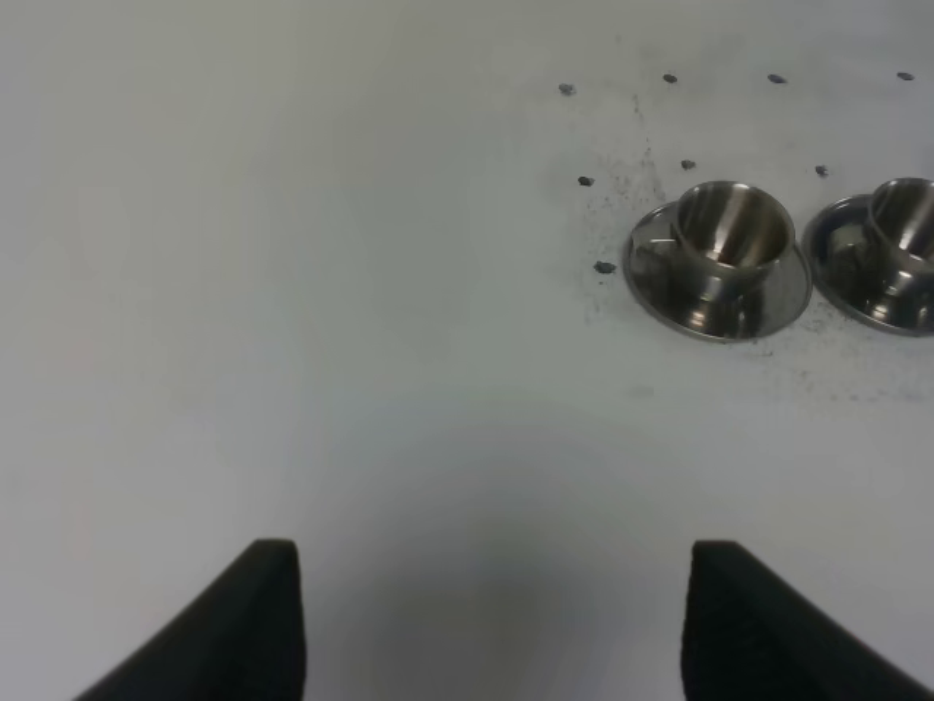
camera-to-cup at (731, 230) distance (cm) ... 45.0
the cup at (731, 230)_width (cm) ... 5.7
